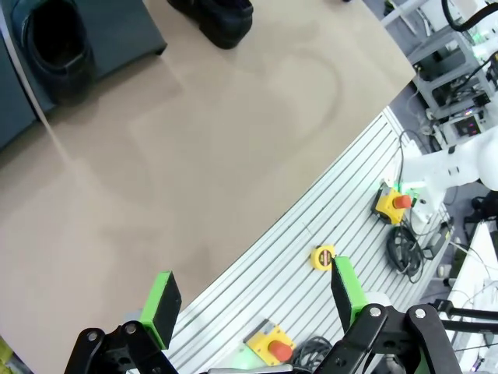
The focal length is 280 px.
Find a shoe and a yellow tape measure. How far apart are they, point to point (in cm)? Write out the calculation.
Shoe: at (226, 19), depth ≈ 42.0 cm
Yellow tape measure: at (322, 255), depth ≈ 64.8 cm
Offset in the image plane ≈ 49.3 cm
Depth offset = 64.8 - 42.0 = 22.8 cm
Total distance = sqrt(offset in the image plane^2 + depth offset^2) = sqrt(49.3^2 + 22.8^2) = 54.3 cm
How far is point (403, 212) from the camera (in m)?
0.702
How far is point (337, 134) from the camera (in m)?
0.564
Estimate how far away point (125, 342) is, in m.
0.089
